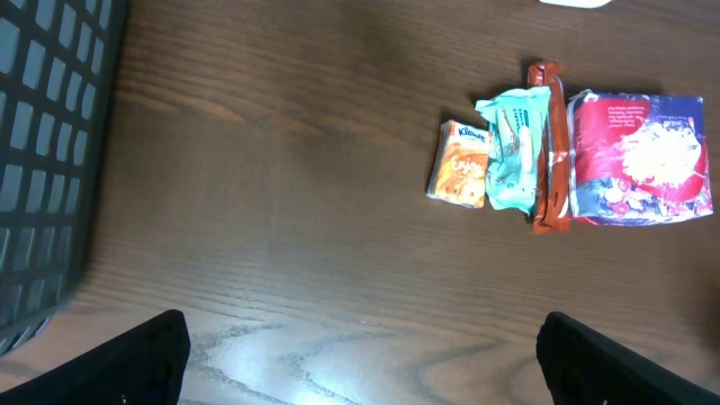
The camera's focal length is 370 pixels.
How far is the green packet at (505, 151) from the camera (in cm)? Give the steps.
Actual size ~ 11.5 cm
Opposite edges: (497, 208), (514, 89)
Apparent size = sqrt((514 - 497)**2 + (208 - 89)**2) = 120 px
Depth = focal length * actual size / apparent size = 370 * 11.5 / 120 = 35.5 cm
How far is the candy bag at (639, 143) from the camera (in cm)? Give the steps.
Actual size ~ 12.3 cm
Opposite edges: (638, 94), (642, 224)
Apparent size = sqrt((642 - 638)**2 + (224 - 94)**2) = 130 px
Depth = focal length * actual size / apparent size = 370 * 12.3 / 130 = 35.0 cm
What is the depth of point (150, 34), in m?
0.334
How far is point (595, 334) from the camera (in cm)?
7.8
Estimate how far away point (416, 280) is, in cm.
35.7
